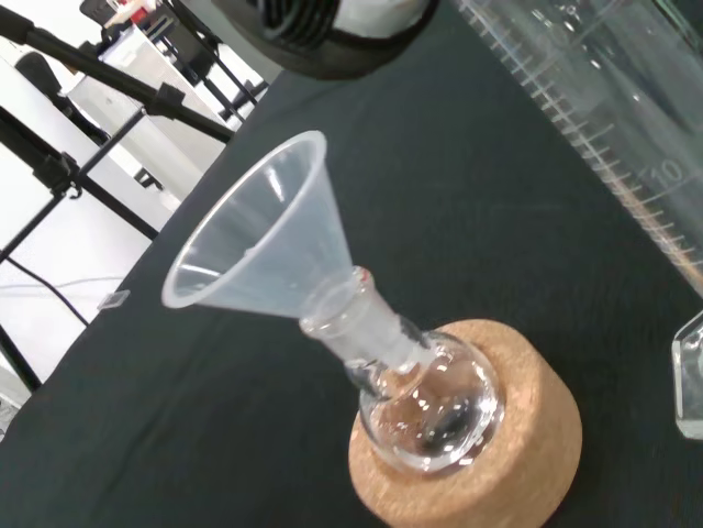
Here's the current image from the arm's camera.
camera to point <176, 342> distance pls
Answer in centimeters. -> 50.0 centimeters or so.
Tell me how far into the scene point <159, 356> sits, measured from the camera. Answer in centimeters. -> 50.0 centimeters, roughly.
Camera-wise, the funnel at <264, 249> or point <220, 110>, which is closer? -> That's the funnel at <264, 249>.
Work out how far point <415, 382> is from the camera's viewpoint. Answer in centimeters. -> Depth: 22.2 centimeters.
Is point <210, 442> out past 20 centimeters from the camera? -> Yep
